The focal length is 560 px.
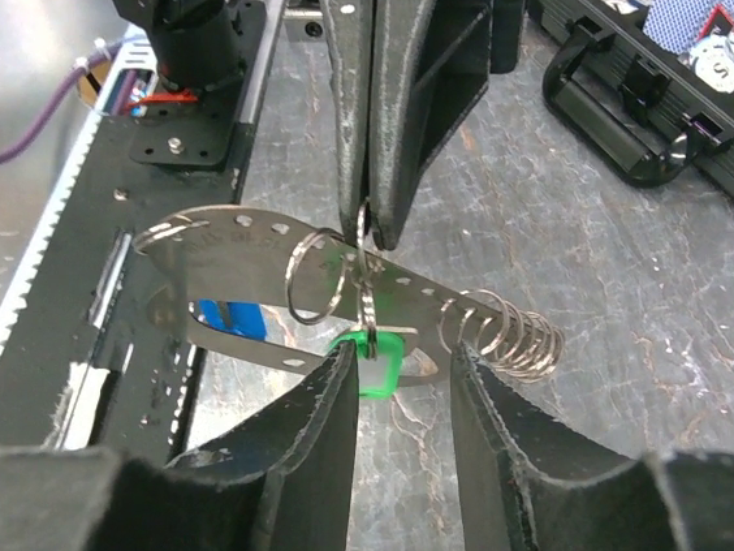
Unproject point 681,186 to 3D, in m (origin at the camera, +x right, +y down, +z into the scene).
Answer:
(0.235, -0.066, 0.403)

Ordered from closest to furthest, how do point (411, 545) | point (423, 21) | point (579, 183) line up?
point (423, 21) < point (411, 545) < point (579, 183)

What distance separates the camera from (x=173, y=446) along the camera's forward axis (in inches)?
12.58

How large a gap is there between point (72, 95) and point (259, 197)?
0.624ft

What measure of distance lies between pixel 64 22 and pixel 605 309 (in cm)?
51.4

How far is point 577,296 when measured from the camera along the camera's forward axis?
14.13 inches

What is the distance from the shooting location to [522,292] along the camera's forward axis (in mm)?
362

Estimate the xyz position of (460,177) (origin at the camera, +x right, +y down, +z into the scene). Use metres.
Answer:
(0.069, -0.072, 0.414)

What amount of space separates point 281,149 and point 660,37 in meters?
0.302

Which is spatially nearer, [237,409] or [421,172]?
[421,172]

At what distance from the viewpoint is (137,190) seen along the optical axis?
412 millimetres

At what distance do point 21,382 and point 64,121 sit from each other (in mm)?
217

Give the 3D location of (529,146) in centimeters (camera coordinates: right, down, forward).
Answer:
(12.6, -10.0, 42.8)

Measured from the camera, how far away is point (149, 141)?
1.405 feet

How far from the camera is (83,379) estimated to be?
0.340 meters

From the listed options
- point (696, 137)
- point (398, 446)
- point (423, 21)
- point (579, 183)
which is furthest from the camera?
point (579, 183)

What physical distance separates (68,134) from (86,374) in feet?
0.677

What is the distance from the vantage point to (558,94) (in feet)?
1.421

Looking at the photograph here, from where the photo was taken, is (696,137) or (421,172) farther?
(696,137)

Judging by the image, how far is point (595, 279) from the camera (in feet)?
1.196

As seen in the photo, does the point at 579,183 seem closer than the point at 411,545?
No

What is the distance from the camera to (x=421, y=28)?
129 millimetres

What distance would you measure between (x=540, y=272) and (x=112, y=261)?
0.282m
